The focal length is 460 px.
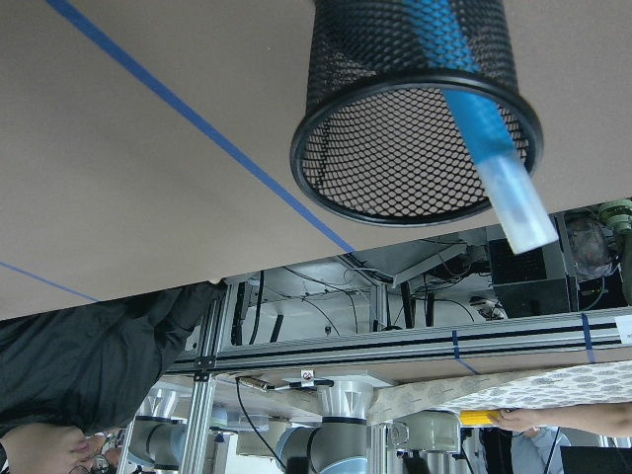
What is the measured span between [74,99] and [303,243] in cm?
23.7

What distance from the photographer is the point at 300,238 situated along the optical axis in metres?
0.443

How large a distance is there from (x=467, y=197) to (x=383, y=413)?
1119 millimetres

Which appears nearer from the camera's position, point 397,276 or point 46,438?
point 46,438

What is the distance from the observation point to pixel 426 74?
0.433 ft

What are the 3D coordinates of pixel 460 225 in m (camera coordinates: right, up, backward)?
(0.125, 0.008, -0.393)

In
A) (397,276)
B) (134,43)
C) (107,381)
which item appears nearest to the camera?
(134,43)

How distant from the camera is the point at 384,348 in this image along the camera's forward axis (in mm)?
1038

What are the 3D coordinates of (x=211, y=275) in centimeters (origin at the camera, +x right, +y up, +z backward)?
(-12.5, -4.8, -54.5)

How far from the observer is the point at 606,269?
169.6cm

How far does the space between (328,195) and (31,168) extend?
285mm

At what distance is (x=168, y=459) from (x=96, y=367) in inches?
20.57

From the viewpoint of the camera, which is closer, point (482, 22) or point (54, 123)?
point (482, 22)

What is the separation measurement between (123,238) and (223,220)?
12.1 centimetres

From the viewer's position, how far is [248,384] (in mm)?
1246

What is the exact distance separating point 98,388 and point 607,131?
1.079 m

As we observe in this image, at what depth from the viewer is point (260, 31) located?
235mm

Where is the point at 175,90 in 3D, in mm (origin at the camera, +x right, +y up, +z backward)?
(-85, 88, -276)

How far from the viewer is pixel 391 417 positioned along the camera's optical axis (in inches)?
46.88

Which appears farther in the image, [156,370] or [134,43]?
[156,370]

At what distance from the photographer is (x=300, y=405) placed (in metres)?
1.299

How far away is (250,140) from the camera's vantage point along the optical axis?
0.315 metres

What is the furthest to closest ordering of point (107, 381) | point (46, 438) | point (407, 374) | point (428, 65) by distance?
1. point (407, 374)
2. point (107, 381)
3. point (46, 438)
4. point (428, 65)
